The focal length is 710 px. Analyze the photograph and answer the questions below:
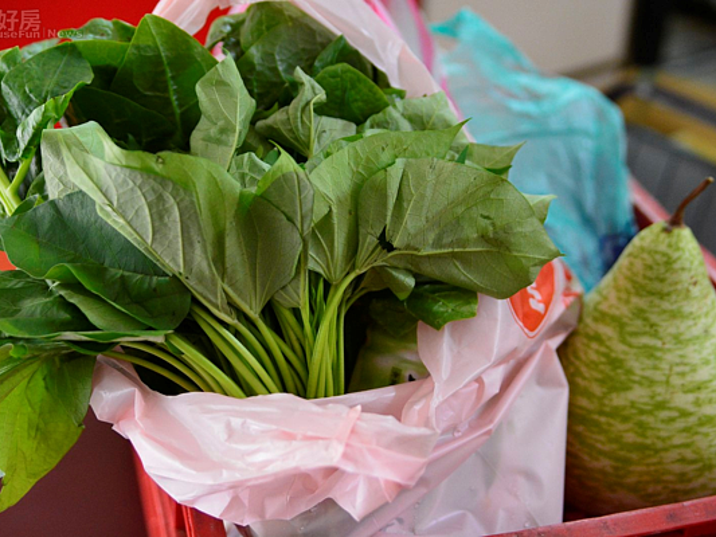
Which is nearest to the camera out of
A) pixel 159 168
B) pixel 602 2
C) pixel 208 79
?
pixel 159 168

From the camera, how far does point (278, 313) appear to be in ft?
1.53

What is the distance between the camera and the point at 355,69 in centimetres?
53

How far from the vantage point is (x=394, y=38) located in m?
0.57

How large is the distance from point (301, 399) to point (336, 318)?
6cm

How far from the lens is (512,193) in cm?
43

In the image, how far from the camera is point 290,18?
558mm

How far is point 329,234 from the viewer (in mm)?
435

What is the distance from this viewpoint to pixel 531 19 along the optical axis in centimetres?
229

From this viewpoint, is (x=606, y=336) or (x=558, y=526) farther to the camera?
(x=606, y=336)

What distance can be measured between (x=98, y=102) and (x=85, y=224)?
0.45ft

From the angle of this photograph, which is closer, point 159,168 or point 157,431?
point 159,168

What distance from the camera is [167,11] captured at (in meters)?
0.52

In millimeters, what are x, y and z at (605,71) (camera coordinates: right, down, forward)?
(907, -722, 2584)

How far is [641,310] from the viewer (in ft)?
1.90

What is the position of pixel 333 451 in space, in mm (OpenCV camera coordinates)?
(-13, 102, 393)

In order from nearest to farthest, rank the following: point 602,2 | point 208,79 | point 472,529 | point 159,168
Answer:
point 159,168 → point 208,79 → point 472,529 → point 602,2

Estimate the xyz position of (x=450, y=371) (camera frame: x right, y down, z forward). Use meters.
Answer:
(0.06, 0.07, 0.48)

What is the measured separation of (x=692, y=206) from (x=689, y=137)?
16.5 inches

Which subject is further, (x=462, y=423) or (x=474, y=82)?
(x=474, y=82)

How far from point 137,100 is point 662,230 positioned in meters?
0.42

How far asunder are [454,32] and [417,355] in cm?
75

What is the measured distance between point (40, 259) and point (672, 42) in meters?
2.87
